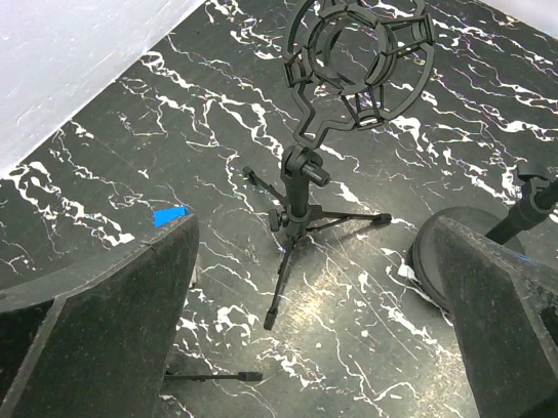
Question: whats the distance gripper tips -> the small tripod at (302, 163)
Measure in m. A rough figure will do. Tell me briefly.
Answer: Approximately 0.13 m.

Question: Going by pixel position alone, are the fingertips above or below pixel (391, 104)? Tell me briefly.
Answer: In the picture, the fingertips are below pixel (391, 104).

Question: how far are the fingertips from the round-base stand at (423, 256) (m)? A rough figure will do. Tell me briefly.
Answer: About 0.30 m straight-line.

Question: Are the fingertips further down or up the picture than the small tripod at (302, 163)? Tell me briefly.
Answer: The fingertips are further down in the picture.

